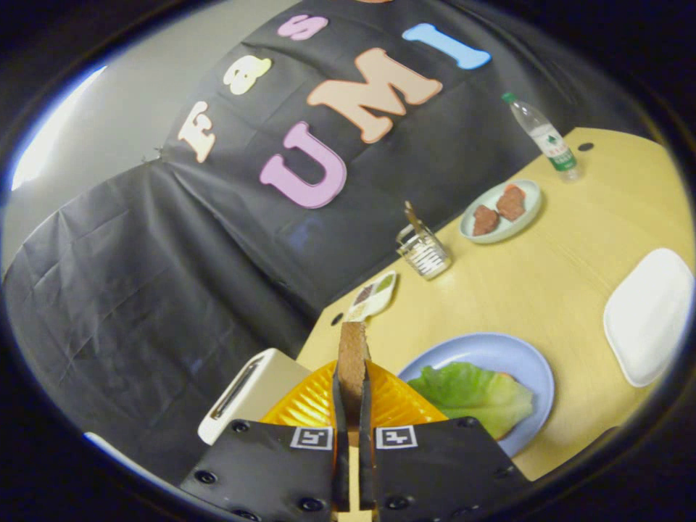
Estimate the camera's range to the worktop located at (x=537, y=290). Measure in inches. Its depth is about 9.5 inches.
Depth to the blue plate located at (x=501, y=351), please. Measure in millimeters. That's 194 millimeters.
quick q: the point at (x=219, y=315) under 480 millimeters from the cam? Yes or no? No.
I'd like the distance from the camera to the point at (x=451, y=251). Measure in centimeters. That's 50.6 centimeters.
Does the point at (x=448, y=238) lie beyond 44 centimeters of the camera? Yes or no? Yes.
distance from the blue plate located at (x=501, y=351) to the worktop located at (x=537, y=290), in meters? Looks like 0.123 meters.
